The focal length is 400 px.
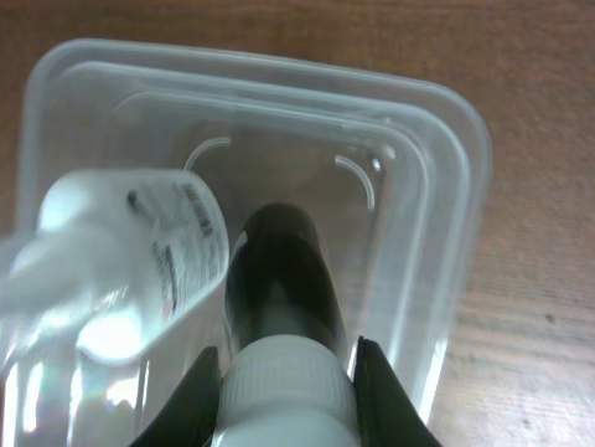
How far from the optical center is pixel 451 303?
210 mm

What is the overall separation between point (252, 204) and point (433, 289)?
10.2 cm

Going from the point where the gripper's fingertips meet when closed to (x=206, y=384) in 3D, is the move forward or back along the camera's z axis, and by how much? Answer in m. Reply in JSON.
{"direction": "back", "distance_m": 0.023}

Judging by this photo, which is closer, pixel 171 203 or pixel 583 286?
pixel 171 203

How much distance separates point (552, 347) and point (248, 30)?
21.9 centimetres

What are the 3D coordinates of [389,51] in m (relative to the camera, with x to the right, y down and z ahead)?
(0.044, -0.083, 0.197)

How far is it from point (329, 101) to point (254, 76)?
1.57 inches

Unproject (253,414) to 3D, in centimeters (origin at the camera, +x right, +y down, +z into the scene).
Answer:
(-0.8, 3.3, 6.8)

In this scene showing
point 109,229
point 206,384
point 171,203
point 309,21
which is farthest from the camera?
point 309,21

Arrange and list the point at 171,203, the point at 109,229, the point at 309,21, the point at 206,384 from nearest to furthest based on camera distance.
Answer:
1. the point at 206,384
2. the point at 109,229
3. the point at 171,203
4. the point at 309,21

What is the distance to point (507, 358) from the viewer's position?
21.1 cm

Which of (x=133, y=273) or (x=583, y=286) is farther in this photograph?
(x=583, y=286)

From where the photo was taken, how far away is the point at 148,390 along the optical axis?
234 mm

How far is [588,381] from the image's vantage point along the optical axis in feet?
0.686

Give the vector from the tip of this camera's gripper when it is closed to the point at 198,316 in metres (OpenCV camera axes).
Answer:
(-0.048, 0.018, 0.129)

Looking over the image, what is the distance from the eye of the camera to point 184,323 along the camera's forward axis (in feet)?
0.737

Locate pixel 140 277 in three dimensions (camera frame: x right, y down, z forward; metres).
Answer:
(-0.050, 0.017, 0.124)

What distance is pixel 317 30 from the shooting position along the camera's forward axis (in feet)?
0.652

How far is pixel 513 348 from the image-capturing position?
0.690 feet

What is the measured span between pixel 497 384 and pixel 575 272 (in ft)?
0.220

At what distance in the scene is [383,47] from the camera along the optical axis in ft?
0.646

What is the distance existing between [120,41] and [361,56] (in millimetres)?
127

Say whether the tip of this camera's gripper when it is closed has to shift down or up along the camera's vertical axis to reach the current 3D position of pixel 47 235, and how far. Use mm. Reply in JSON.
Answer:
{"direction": "up", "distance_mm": 31}

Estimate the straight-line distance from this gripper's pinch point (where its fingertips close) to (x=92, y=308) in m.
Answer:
0.051

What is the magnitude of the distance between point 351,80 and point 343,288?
106mm

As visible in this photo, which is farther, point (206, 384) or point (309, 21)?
point (309, 21)

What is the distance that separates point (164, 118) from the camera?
0.694 feet
